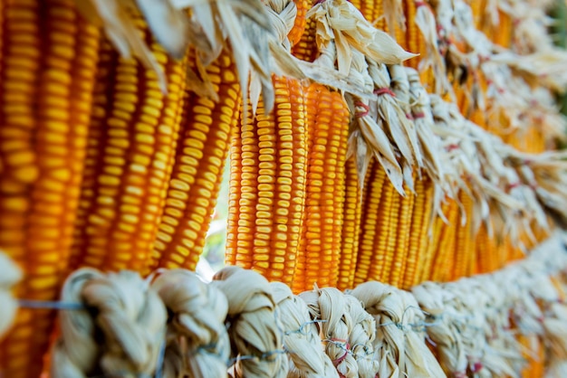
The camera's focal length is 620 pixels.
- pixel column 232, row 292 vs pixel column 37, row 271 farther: Pixel column 232, row 292.
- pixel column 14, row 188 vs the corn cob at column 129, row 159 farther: The corn cob at column 129, row 159.
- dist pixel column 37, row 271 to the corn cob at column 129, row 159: 0.085 m.
